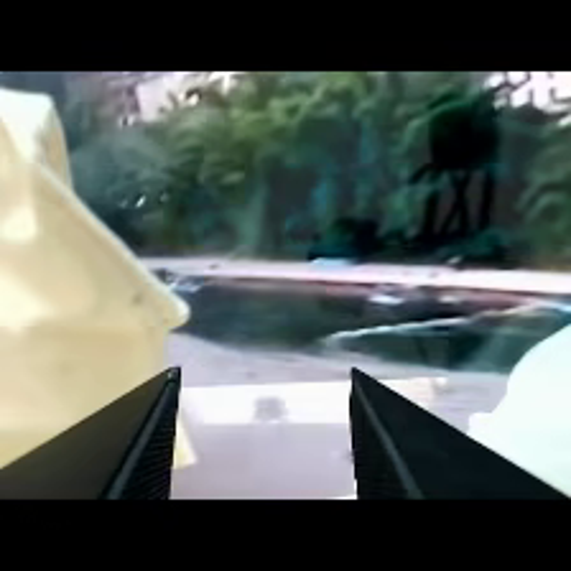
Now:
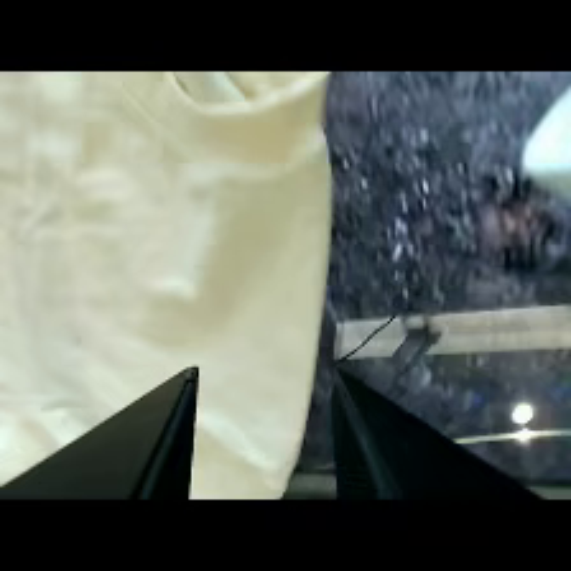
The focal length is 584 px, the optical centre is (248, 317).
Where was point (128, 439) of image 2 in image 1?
on the gripper
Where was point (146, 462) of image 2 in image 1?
on the gripper
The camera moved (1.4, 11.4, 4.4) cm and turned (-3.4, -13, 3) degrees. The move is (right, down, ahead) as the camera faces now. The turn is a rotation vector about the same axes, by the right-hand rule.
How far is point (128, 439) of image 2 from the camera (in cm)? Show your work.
Same point in image 1: it moves with the camera, so can't triangulate
Depth by eye ≈ 11.9 cm
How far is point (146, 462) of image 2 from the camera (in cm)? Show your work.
Same point in image 1: it moves with the camera, so can't triangulate
Depth by eye ≈ 11.7 cm
